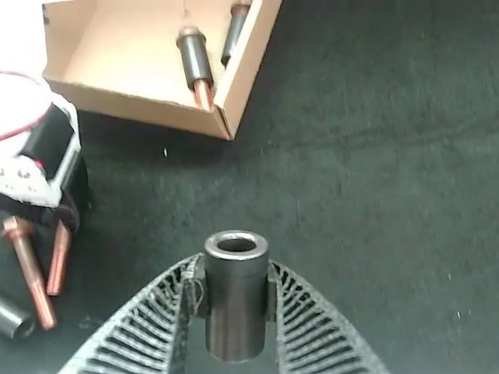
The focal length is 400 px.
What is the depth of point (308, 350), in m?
0.090
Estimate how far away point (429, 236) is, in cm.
22.9
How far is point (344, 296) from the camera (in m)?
0.227
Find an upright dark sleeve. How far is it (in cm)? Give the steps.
Location: (235, 293)
Opposite edges: (236, 230), (238, 361)
Size in pixels = √((238 - 236)² + (361 - 230)²) = 131 px
True size ≈ 4.2 cm
Distance from the camera = focal length · true size / size in pixels = 400 · 4.2 / 131 = 12.8 cm
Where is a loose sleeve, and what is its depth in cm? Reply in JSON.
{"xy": [1, 315], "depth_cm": 24.3}
